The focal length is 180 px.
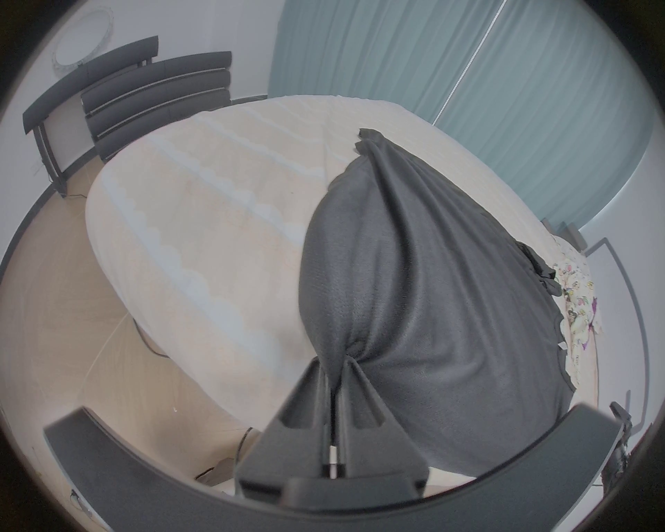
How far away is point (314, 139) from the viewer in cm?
23.0

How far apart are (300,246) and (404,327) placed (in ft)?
0.299

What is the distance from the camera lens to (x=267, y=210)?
0.138 meters

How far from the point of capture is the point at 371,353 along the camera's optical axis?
9.8 cm

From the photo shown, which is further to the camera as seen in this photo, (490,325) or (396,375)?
(490,325)

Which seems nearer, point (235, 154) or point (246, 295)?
point (246, 295)

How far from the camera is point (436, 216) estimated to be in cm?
19.2

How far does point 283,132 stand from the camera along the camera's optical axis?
0.218 m

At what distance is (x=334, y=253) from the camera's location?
11.9cm

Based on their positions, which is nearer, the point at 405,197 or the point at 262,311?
the point at 262,311

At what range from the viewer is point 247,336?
9.0 centimetres

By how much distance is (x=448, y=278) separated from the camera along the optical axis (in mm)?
151

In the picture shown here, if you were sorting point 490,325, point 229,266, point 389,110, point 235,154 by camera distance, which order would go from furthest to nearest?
point 389,110
point 235,154
point 490,325
point 229,266

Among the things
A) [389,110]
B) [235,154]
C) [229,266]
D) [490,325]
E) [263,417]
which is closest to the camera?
[263,417]

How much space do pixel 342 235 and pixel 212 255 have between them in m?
0.092

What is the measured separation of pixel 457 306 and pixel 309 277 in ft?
0.431

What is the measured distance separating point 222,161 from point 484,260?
328 mm

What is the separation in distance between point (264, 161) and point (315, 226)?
0.109 meters

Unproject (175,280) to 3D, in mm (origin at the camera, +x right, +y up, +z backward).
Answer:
(-99, -9, -91)

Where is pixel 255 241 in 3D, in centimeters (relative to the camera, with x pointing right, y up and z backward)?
(-5.4, 1.7, -12.1)

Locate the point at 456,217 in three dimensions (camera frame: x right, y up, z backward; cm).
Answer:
(17.1, 6.7, -21.2)

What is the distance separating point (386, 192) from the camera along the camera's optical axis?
0.603ft

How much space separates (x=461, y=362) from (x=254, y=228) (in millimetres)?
189
